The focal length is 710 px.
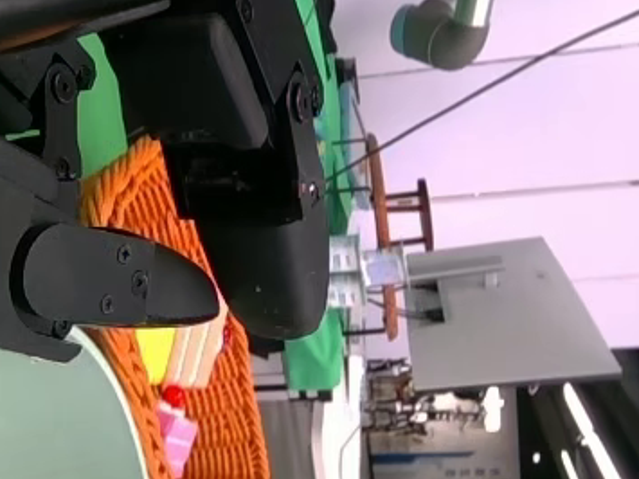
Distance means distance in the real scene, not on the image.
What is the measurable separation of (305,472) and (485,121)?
4.551ft

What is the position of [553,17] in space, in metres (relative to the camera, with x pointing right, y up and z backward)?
(0.672, 0.644, -2.072)

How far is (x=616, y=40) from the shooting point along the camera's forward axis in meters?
2.109

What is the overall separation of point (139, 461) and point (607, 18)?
2.147 m

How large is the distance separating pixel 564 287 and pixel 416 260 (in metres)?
0.329

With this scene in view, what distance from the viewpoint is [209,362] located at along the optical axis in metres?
0.432

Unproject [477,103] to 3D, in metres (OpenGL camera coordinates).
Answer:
(0.476, 0.416, -2.184)

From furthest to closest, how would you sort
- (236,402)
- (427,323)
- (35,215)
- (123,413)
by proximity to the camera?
(427,323)
(236,402)
(123,413)
(35,215)

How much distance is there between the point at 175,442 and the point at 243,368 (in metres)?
0.093

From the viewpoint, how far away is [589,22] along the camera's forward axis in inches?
81.88

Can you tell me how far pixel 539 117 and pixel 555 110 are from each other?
0.050 m

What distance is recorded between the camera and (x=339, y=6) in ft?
6.661

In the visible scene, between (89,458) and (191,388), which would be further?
(191,388)

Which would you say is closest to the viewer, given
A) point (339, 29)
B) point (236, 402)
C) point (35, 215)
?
point (35, 215)

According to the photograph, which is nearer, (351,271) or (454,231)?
(351,271)

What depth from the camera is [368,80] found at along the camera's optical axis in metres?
2.182

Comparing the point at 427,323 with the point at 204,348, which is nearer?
the point at 204,348

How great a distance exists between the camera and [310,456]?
1.120 metres

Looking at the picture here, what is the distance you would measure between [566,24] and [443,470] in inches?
191.47

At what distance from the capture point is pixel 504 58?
214.5 centimetres

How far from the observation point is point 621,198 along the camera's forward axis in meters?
2.292

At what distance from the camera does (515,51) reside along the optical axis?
2.135 meters

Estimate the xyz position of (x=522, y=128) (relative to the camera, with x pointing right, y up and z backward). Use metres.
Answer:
(0.611, 0.340, -2.205)
